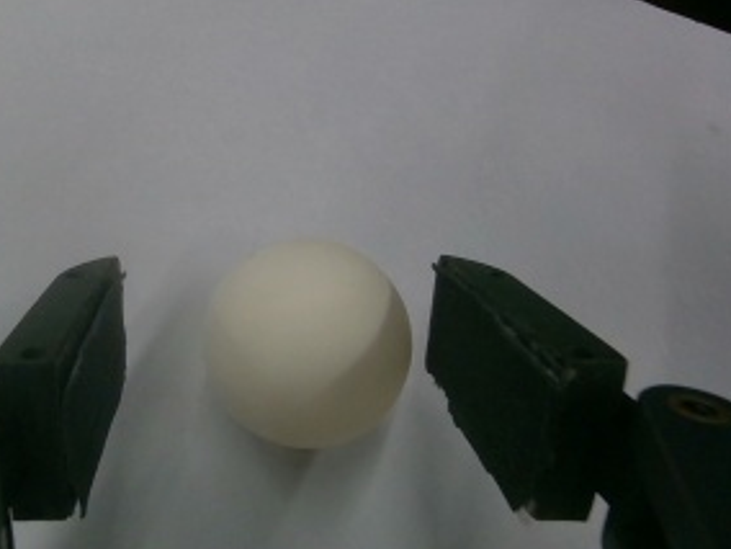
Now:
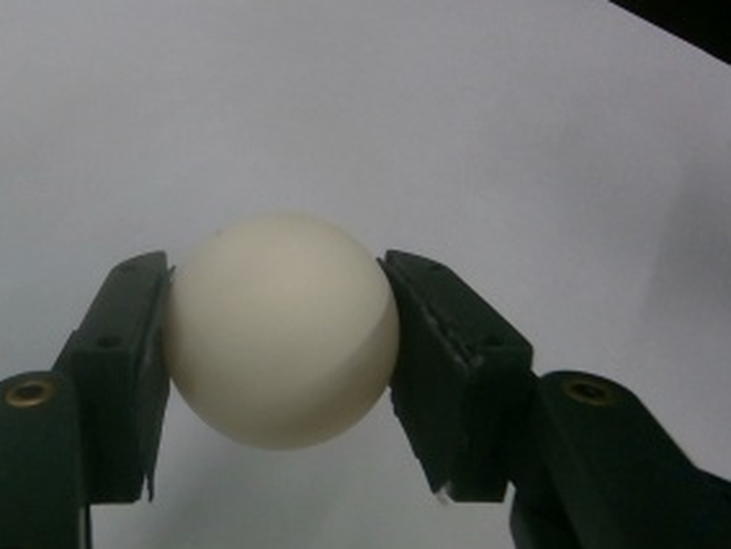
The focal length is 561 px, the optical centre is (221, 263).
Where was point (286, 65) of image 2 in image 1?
[31, 118]
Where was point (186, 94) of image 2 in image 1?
out of view
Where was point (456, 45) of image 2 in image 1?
[308, 43]
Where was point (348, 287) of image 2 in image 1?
moved
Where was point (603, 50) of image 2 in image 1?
[515, 19]
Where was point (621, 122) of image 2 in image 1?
[555, 119]
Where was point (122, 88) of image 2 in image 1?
out of view
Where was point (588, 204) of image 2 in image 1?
[526, 265]
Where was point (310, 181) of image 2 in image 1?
hidden
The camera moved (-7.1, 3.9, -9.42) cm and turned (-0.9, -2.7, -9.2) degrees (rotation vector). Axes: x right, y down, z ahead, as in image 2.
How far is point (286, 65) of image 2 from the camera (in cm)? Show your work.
Same point in image 1: (31, 118)
Lens distortion: small
With the camera's turn undone = (31, 118) rotated by (0.9, 2.7, 9.2) degrees = (85, 84)
Parallax in x = 85 − 286 = -201 px
Pixels from centre = 85 − 221 = -136 px
Depth = (focal length × move right − pixels from centre × move ahead) / parallax = (561 × (-7.1) − (-136) × (-9.42)) / (-201) = (-3983.1 − 1281.12) / (-201) = -5264.22 / (-201) = 26.2 cm
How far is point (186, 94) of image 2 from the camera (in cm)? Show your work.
Same point in image 1: out of view, so can't triangulate
Depth ≈ 23.6 cm
